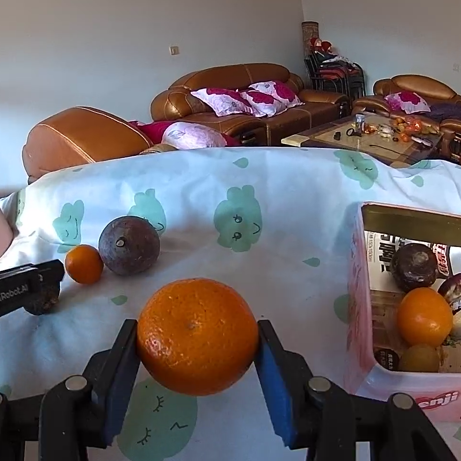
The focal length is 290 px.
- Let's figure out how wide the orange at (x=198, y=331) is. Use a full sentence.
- The span of the orange at (x=198, y=331) from edge to edge is 4.2 centimetres.
